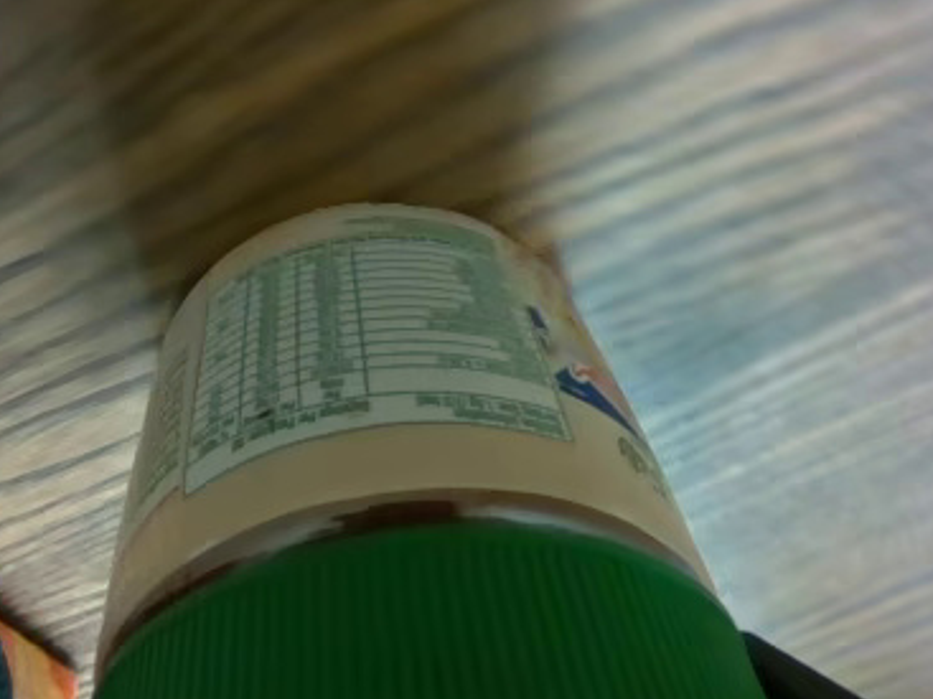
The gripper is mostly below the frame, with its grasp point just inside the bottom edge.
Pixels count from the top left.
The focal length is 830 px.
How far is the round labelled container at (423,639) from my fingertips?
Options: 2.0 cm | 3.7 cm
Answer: 3.7 cm
